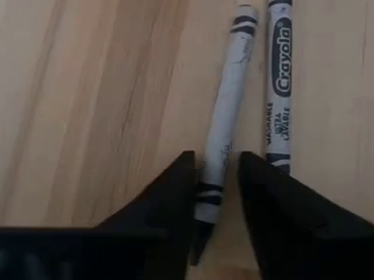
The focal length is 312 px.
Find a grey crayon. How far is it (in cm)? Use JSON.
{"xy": [225, 103], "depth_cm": 8.9}
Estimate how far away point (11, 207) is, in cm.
9.1
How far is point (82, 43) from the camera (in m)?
0.096
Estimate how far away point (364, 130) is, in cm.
9.0
